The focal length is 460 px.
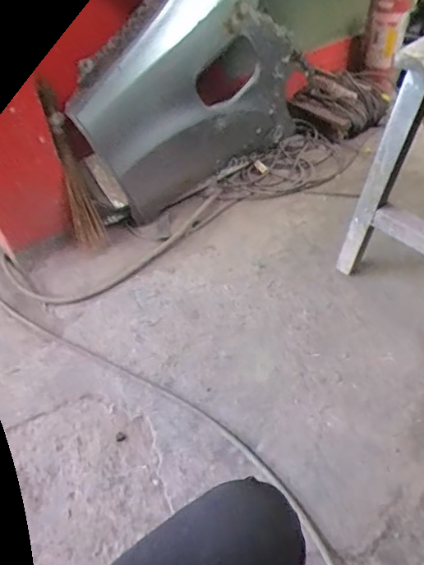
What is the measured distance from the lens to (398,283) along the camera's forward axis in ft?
3.953

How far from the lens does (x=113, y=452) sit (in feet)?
3.315

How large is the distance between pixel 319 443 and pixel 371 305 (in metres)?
0.399

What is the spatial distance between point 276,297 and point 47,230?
75.0 centimetres

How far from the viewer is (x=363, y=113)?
1736mm

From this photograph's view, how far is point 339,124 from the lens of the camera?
5.757ft

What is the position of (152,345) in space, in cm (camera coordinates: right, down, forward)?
(-15.1, 15.9, 116.8)

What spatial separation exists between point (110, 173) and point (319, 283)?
0.704 m

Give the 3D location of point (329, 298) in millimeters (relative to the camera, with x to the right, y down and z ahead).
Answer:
(308, 42, 1207)

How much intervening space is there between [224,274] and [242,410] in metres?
0.438

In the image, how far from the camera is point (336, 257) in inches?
49.69

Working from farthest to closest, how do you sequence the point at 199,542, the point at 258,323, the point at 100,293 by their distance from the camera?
the point at 100,293 > the point at 258,323 > the point at 199,542

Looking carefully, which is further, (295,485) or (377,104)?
(377,104)

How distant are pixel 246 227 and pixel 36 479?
0.875m

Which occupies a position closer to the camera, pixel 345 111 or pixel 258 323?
pixel 258 323

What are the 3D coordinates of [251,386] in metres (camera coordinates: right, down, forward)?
(0.091, 0.237, 1.054)

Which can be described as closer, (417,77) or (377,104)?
(417,77)

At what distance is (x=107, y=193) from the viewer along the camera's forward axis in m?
1.408

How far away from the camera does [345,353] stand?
1.098m

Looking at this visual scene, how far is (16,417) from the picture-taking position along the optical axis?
1.097 meters

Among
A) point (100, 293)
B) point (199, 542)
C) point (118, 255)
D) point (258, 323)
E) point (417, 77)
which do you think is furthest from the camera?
point (118, 255)

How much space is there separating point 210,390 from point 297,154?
3.306 ft

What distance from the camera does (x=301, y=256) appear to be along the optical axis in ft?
4.352
